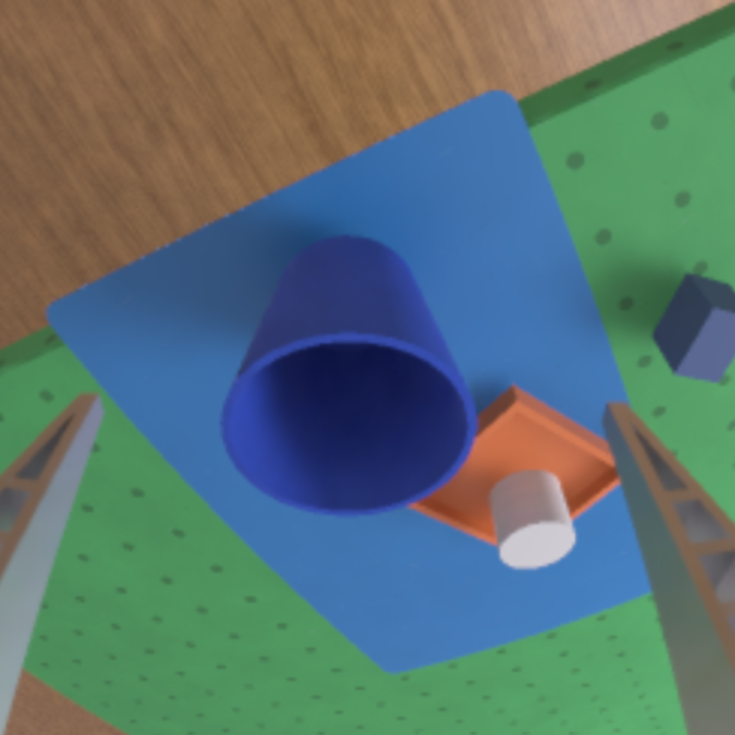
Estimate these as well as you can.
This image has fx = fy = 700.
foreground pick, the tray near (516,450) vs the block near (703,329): the block
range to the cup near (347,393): 0.292 metres
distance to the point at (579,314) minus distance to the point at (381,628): -0.160 metres
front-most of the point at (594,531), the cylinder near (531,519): the cylinder near (531,519)
